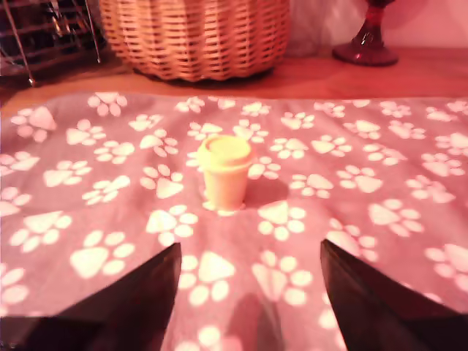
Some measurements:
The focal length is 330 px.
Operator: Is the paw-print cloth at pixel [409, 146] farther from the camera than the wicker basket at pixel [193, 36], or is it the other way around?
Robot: the wicker basket
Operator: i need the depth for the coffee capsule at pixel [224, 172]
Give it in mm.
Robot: 192 mm
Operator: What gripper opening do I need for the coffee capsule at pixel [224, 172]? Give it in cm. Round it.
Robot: 3 cm
